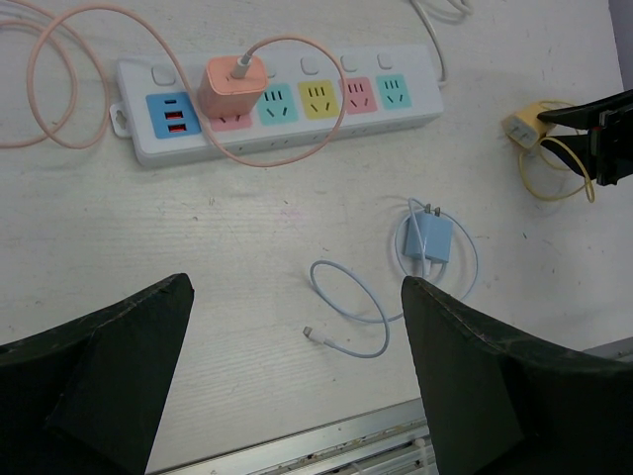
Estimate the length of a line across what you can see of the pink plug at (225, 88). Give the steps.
Real size ~ 4.7 cm
Edge pixels: (200, 88), (265, 88)
Size in the image = 265 - 200 = 65 px
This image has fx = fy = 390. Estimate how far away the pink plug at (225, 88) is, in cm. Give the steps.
Distance from the camera = focal length * real size / size in the image = 390 * 4.7 / 65 = 28.2 cm
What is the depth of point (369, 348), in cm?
37.1
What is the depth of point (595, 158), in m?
0.399
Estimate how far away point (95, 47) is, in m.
0.303
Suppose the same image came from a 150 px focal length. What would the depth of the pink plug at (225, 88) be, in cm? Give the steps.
Distance from the camera = focal length * real size / size in the image = 150 * 4.7 / 65 = 10.8 cm
